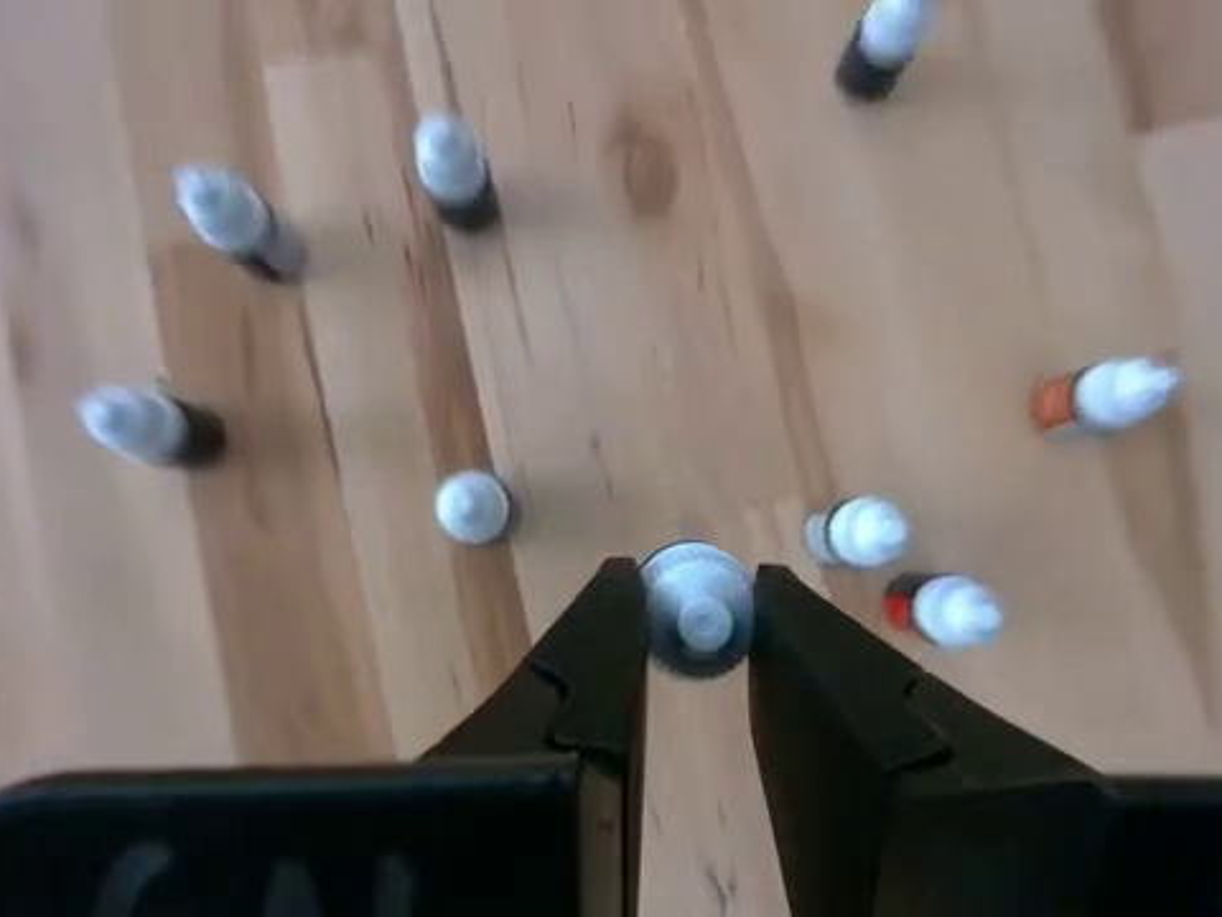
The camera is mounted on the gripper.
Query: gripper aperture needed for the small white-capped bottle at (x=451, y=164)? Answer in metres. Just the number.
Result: 0.018
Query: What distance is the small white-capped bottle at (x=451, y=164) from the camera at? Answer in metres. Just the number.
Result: 0.215
